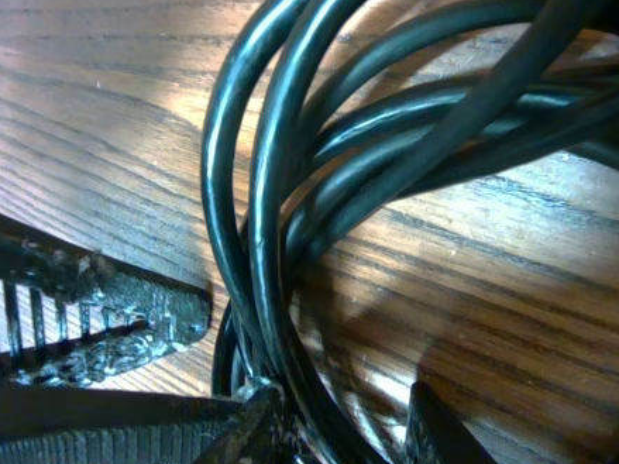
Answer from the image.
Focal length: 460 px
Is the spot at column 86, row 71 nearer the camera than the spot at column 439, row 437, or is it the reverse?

the spot at column 439, row 437

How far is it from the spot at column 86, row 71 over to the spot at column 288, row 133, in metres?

0.079m

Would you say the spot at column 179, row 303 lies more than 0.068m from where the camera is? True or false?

true

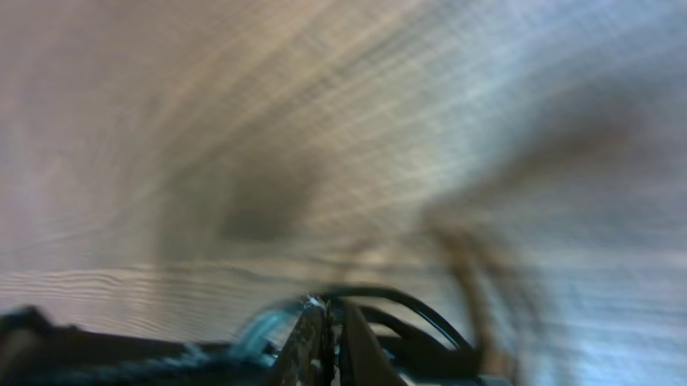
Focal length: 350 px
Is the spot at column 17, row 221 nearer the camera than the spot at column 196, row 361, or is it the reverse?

the spot at column 196, row 361

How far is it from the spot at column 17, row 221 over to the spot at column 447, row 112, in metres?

0.593m

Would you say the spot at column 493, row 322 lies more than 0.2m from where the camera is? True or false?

false

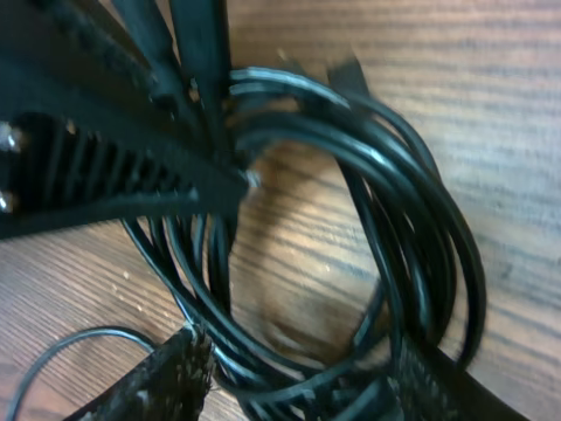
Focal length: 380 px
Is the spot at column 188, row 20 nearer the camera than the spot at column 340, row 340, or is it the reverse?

the spot at column 188, row 20

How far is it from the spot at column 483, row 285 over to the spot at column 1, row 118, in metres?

0.144m

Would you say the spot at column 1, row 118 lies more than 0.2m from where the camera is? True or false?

false

